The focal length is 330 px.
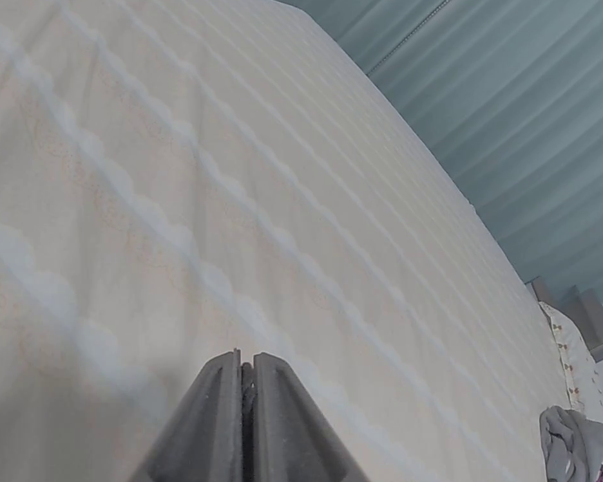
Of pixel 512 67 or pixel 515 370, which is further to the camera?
pixel 512 67

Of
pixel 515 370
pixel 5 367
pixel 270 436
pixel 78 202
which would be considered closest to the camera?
pixel 270 436

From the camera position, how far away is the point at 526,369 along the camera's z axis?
642 mm

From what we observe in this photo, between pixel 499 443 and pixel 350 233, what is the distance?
34.8 cm

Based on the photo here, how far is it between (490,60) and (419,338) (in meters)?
1.28

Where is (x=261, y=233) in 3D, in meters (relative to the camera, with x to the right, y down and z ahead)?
(-0.029, -0.005, 0.243)

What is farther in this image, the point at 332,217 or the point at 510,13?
the point at 510,13

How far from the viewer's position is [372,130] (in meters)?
0.65

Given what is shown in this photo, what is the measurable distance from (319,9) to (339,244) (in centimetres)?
129.4

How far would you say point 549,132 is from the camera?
1.20 meters

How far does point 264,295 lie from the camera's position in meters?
0.21

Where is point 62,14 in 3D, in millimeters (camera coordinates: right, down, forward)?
(-191, -182, 188)

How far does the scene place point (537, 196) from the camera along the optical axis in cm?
135.5

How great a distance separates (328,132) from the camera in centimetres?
45.4

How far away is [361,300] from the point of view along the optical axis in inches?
11.71

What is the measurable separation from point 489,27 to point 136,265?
4.819 feet

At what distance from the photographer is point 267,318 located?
0.21 m

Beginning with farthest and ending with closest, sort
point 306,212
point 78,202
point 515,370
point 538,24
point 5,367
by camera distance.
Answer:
point 538,24 > point 515,370 > point 306,212 > point 78,202 > point 5,367

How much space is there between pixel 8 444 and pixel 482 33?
5.078 feet

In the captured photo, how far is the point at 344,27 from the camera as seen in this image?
3.951ft

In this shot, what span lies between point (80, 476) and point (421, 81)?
1.47m

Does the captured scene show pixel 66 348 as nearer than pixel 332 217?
Yes

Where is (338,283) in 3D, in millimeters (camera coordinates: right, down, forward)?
(31, 36, 284)
